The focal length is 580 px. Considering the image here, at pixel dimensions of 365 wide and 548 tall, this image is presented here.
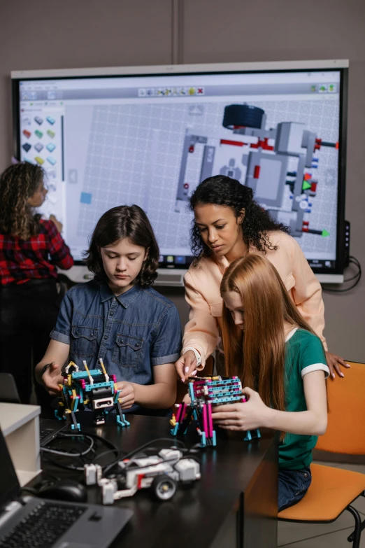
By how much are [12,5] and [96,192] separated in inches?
50.4

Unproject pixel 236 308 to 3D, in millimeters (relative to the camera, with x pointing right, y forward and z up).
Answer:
(151, 1613, -97)

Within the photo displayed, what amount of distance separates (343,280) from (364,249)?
202 mm

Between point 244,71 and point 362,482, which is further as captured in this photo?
point 244,71

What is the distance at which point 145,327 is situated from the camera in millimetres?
1879

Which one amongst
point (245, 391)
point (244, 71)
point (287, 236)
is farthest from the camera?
point (244, 71)

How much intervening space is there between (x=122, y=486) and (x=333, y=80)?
2583mm

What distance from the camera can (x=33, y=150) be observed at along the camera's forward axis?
3.47 m

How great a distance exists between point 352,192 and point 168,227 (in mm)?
1033

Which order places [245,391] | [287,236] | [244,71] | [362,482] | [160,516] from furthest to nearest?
[244,71]
[287,236]
[362,482]
[245,391]
[160,516]

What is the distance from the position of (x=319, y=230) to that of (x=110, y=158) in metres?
1.26

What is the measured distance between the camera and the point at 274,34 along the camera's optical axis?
3.19 metres

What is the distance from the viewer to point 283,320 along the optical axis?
1647mm

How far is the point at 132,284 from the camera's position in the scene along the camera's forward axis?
1.93 meters

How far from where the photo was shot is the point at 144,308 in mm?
1906

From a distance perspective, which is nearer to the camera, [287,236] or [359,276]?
[287,236]

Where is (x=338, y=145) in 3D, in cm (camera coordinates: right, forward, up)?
(82, 308, 68)

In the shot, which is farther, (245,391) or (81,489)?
(245,391)

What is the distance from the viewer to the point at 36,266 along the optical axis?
299cm

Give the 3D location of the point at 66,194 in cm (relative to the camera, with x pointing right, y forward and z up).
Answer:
(-69, 344, 47)

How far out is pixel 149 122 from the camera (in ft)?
10.9

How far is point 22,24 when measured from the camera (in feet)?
11.6

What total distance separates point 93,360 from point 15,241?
1.25m
